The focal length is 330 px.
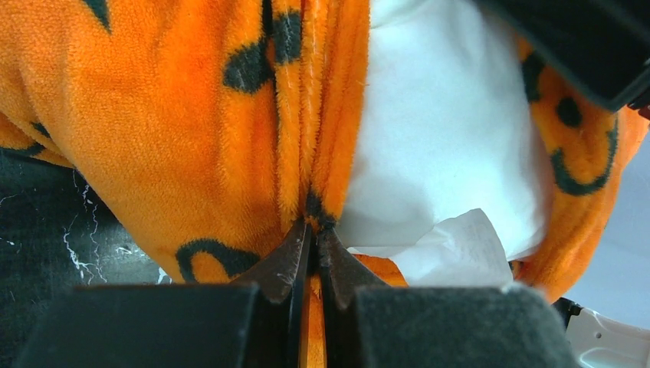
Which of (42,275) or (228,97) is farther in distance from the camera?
(42,275)

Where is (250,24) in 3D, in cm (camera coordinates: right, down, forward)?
(-2.4, -5.6, 11.3)

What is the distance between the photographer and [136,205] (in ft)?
0.43

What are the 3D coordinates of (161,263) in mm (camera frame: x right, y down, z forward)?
(-71, 34, 149)

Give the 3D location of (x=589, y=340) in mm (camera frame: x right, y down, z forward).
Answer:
(312, 176, 377)

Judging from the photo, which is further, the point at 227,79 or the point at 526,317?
the point at 227,79

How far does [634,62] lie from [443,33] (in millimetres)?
63

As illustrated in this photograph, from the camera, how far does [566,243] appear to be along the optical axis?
6.58 inches

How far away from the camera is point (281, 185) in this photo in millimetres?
124

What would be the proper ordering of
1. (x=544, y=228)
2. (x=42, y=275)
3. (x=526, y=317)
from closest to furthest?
(x=526, y=317)
(x=544, y=228)
(x=42, y=275)

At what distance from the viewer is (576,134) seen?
14.7 cm

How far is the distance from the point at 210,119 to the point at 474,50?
0.11 m

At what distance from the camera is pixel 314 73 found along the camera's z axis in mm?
119

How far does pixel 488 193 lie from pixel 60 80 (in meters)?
0.18

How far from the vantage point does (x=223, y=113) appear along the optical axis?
117mm

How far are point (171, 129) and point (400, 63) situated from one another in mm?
92

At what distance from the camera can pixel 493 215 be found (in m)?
0.16

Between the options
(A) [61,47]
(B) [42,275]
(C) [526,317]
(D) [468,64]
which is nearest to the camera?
(C) [526,317]

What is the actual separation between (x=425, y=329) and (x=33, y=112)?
16.2 cm

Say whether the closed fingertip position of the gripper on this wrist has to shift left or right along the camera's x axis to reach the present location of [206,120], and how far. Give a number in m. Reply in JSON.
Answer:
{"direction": "left", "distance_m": 0.038}

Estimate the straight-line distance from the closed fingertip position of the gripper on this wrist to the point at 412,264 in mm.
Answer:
49

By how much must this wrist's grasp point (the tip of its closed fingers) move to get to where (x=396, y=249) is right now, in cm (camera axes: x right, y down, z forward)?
(3.8, 1.1, 0.2)

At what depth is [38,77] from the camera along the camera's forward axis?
4.55 inches

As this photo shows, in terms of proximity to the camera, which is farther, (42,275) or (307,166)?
(42,275)

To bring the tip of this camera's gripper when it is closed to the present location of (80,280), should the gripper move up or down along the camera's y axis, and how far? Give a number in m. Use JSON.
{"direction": "down", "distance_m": 0.044}

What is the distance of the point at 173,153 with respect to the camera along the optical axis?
12.0cm

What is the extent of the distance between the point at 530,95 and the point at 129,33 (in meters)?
0.17
